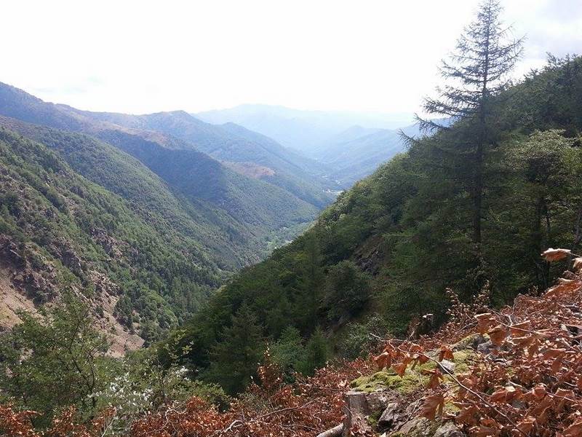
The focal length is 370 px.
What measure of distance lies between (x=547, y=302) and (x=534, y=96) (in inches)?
932

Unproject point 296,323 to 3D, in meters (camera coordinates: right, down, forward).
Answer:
(0.42, 7.96, 27.92)

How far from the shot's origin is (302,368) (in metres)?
16.4

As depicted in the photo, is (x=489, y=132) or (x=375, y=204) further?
(x=375, y=204)

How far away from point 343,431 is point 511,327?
6.83ft

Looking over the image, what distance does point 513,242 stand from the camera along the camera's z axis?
1035cm

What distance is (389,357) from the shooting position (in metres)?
2.13

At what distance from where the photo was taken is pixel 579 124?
61.1ft

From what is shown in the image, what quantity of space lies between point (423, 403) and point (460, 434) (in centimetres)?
50

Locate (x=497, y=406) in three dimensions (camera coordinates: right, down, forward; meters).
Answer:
(1.16, 1.06, 2.05)

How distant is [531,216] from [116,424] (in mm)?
11366

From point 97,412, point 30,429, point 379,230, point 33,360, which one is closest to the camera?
point 30,429

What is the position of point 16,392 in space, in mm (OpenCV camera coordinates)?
(-13670, 8673, 18219)

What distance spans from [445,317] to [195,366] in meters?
27.0

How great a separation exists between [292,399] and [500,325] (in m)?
2.82

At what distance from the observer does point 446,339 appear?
174 inches

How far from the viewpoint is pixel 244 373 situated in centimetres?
2142

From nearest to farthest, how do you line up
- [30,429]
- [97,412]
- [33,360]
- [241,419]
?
[241,419] < [30,429] < [97,412] < [33,360]

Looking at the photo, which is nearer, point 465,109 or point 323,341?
point 465,109

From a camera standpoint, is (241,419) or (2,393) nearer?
(241,419)

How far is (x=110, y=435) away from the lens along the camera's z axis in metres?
5.48

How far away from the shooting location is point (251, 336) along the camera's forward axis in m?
23.2

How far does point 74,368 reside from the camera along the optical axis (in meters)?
14.5
